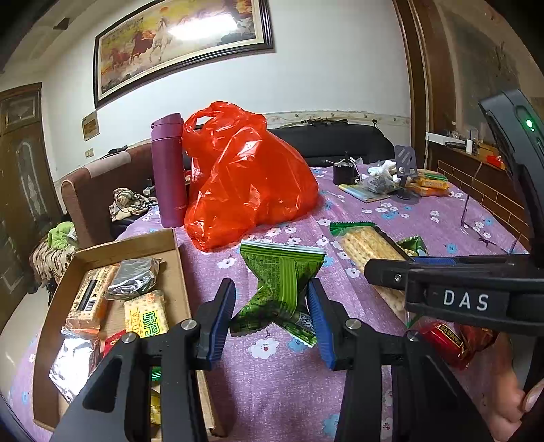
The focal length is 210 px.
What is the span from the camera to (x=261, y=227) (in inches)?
13.85

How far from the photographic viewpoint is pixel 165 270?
270 mm

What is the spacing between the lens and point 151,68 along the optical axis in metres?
1.219

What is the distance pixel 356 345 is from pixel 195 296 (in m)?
0.209

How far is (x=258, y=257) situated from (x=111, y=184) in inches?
57.49

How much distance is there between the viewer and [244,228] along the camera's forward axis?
1.075ft

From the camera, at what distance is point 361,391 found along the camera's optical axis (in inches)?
1.68

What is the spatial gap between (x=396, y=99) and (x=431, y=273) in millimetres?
1976

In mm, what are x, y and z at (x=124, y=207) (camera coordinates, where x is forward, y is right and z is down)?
(1098, -939, -139)

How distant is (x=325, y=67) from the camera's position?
1.252 metres

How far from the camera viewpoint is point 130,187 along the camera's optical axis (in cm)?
126.1

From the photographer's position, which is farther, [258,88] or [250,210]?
[258,88]

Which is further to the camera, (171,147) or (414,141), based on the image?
(414,141)

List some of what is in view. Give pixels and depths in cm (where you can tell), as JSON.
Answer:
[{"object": "cardboard box", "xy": [180, 272]}, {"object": "green snack packet", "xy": [281, 289], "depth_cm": 10.0}]

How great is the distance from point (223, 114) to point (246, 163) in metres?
0.103

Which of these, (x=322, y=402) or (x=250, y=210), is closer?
(x=322, y=402)

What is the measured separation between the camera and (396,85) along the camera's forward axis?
1.243 meters

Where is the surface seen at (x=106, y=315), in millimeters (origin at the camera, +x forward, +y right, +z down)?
(182, -205, 108)
